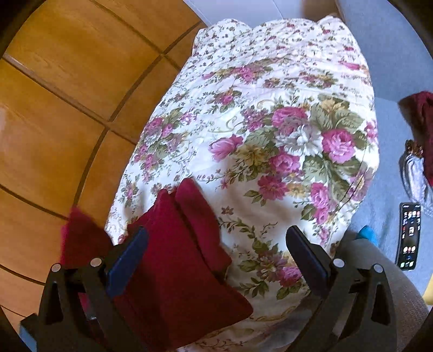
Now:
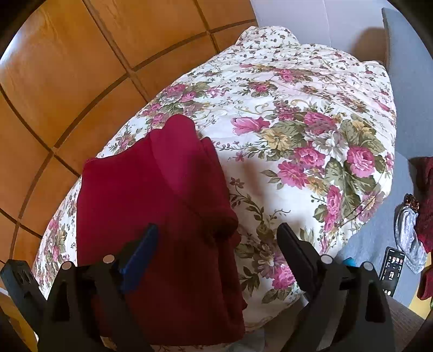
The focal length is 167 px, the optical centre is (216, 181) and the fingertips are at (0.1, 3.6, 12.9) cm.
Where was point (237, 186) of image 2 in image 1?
[228, 214]
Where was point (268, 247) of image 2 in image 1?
[266, 258]
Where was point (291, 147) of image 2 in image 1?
[266, 158]
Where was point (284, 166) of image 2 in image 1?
[262, 182]
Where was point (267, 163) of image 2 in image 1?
[248, 184]
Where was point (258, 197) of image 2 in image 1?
[247, 218]
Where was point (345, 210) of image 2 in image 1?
[338, 195]
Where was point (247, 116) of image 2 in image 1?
[221, 138]
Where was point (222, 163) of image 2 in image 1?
[211, 195]
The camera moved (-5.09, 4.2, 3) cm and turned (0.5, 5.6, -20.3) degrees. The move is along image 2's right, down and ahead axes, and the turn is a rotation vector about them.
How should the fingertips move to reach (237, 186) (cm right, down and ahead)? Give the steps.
In image 1: (228, 214)
Lens distortion: small
Corrected for the turn = (228, 214) rotated by (-0.5, -5.6, 20.3) degrees = (200, 215)
Shift in x = 200 - 237 = -37 px
Pixels from centre = 200 - 216 = -16 px
Depth = (focal length * move right - pixels from centre * move ahead) / shift = (167 * (-5.09) - (-16) * 3) / (-37) = (-850.03 - (-48)) / (-37) = -802.03 / (-37) = 21.7 cm
Right of the camera = (x - centre x) * depth / focal length = (237 - 216) * 21.7 / 167 = 2.7 cm
Down from the camera = (y - centre y) * depth / focal length = (186 - 181) * 21.7 / 167 = 0.6 cm
From the fingertips = (right, down, depth) - fingertips = (2.7, 0.6, 21.7) - (0.1, 3.6, 12.9) = (2.6, -3.0, 8.8) cm
Would closing now pinch that exact spot? no
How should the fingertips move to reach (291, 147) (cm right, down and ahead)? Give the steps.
In image 1: (266, 158)
Lens distortion: too large to triangulate
Depth by eye: about 22.1 cm
Right of the camera: about 10.8 cm
Down from the camera: about -4.9 cm
From the fingertips = (right, down, depth) - fingertips = (10.8, -4.9, 22.1) - (0.1, 3.6, 12.9) = (10.7, -8.5, 9.2) cm
Would closing now pinch that exact spot? no
